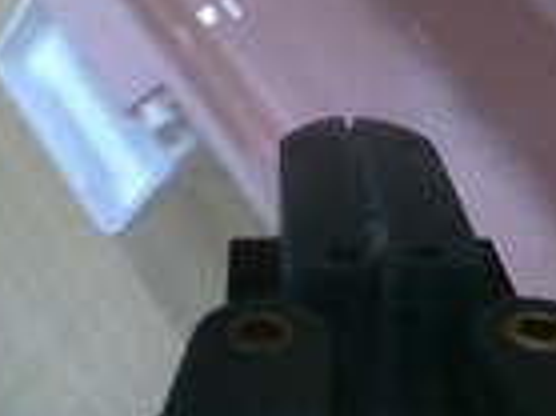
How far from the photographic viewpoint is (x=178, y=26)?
10.54 inches

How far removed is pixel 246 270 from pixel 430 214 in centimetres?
2.0

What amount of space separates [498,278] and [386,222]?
0.012 meters

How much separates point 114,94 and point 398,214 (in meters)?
0.066

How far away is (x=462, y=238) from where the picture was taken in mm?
86

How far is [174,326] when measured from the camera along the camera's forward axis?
0.260m

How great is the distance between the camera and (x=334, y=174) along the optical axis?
0.335 ft

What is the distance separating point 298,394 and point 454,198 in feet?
0.115

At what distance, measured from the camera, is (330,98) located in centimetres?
25.7

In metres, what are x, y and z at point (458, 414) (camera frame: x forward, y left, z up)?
(0.081, -0.016, -0.019)

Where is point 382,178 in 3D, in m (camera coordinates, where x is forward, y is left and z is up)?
(0.100, -0.012, 0.004)

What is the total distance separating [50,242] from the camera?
27.1 centimetres

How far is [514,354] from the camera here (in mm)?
71

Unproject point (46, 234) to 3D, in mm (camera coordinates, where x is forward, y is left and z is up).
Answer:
(272, 72, -8)

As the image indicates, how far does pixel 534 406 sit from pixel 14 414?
23.0cm

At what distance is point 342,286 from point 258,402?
0.77 inches

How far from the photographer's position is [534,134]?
244 millimetres

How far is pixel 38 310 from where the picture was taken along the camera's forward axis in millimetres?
270
